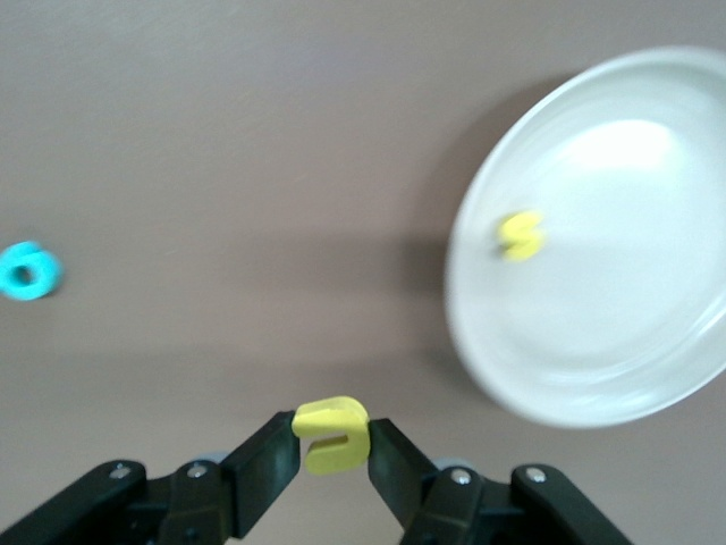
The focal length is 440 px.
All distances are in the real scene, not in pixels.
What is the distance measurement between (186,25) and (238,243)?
0.10 metres

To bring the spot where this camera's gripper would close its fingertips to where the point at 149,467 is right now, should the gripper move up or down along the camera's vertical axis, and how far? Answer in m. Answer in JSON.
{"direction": "down", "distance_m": 0.054}

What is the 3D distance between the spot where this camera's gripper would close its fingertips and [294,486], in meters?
0.14

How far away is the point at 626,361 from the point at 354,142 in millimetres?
209

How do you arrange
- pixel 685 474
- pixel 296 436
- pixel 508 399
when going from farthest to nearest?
pixel 685 474, pixel 508 399, pixel 296 436

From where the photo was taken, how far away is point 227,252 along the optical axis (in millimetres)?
224

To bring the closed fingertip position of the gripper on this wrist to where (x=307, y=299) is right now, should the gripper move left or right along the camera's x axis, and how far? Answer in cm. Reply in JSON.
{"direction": "left", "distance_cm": 2.0}

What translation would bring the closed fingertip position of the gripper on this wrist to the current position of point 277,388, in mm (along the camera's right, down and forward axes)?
(-40, 6, 87)

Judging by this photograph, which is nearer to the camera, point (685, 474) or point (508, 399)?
point (508, 399)

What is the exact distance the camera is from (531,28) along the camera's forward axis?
0.21 meters

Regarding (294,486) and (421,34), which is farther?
(294,486)

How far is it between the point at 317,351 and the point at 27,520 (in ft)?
0.54

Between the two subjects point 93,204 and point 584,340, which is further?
point 584,340

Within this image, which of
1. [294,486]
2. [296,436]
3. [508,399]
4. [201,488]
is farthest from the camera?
[294,486]

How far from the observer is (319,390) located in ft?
0.83

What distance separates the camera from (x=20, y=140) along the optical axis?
199 millimetres

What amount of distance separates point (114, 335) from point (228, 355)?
60mm

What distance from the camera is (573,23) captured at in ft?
0.69

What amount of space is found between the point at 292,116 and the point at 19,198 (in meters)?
0.13

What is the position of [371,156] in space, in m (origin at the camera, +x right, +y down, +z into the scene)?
(0.003, -0.059, 0.218)

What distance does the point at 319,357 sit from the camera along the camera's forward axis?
0.25 meters

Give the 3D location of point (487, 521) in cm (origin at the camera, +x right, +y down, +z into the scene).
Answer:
(2.7, 5.5, 9.6)

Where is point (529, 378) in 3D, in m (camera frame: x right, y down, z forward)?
(0.095, 0.061, 0.256)

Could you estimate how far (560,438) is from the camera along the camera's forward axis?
285 mm

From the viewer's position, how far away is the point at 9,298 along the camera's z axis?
0.716 ft

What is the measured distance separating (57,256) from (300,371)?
0.448 feet

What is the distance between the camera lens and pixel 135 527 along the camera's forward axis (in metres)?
0.10
